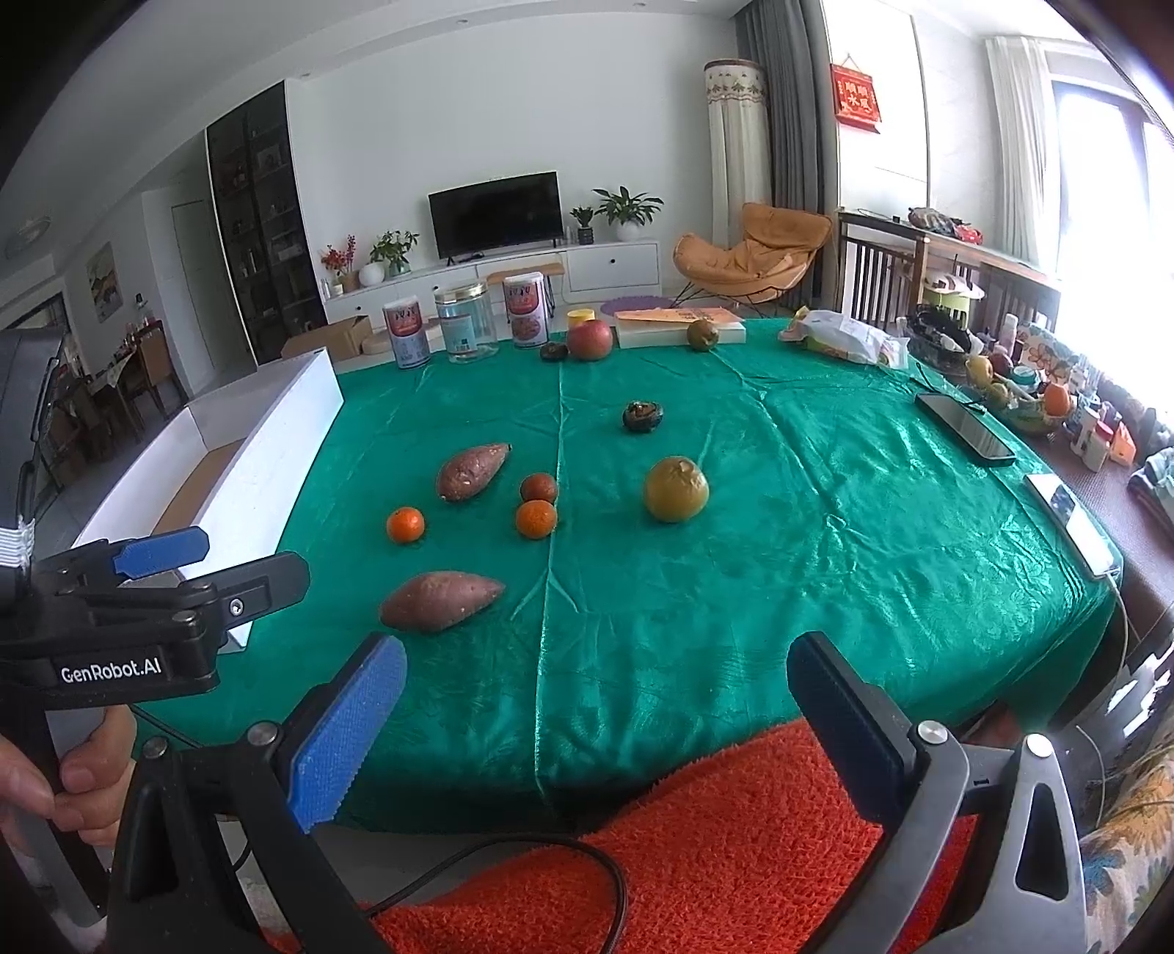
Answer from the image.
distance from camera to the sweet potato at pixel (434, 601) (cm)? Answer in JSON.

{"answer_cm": 27.5}

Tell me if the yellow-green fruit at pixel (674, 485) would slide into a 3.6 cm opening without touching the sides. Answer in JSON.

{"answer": false}

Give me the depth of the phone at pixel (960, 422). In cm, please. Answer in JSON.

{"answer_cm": 43.3}

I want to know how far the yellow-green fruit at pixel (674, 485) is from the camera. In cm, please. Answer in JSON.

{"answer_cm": 33.6}

